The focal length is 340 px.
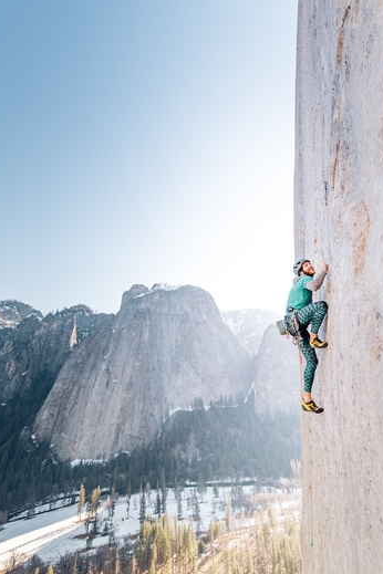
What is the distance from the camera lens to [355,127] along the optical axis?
8.90ft

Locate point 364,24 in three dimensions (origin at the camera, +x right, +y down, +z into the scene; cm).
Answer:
(130, -197, 241)

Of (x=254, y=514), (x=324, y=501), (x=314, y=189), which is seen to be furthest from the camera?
(x=254, y=514)

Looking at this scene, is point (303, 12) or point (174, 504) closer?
point (303, 12)

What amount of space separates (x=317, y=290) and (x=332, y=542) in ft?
8.74

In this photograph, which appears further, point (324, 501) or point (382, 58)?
point (324, 501)

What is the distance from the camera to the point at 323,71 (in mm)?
4010

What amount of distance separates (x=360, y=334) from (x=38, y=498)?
90.7m

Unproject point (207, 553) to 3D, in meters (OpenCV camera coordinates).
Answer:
(2.24, 34.99, 45.79)

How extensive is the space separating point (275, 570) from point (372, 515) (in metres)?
45.8

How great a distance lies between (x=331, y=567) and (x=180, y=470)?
86675 mm

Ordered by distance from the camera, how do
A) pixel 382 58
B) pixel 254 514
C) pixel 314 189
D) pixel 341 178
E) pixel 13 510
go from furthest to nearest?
1. pixel 13 510
2. pixel 254 514
3. pixel 314 189
4. pixel 341 178
5. pixel 382 58

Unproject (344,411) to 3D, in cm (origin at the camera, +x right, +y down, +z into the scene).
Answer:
(139, 112, 302)

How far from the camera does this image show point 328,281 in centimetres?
375

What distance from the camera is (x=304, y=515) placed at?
5.71 m

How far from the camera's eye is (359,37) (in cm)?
254

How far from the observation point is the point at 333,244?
353 cm

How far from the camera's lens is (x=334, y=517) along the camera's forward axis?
3396 mm

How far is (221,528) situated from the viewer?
2042 inches

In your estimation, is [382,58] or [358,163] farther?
[358,163]

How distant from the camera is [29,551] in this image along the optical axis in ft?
168

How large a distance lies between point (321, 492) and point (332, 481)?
785 mm

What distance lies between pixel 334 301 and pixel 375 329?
1142 mm
